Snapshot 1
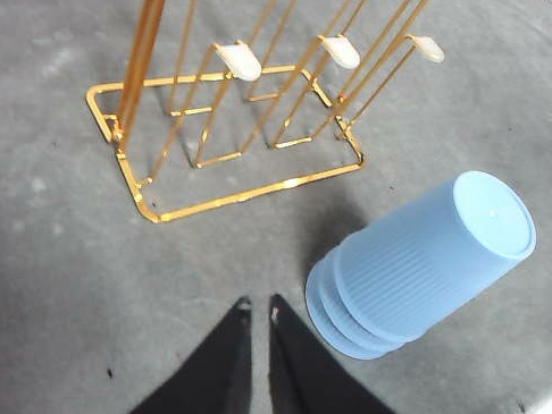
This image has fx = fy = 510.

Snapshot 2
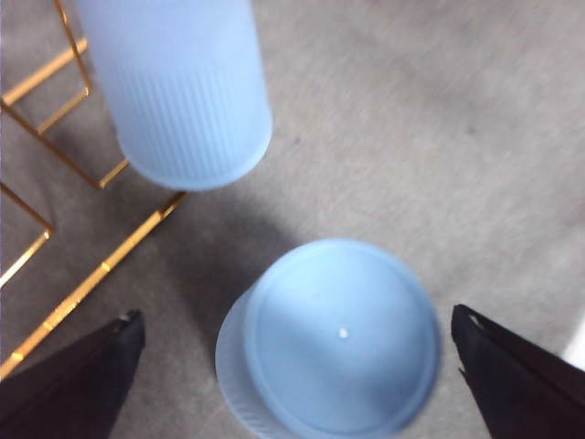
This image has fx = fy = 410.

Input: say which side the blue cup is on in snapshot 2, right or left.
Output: Left.
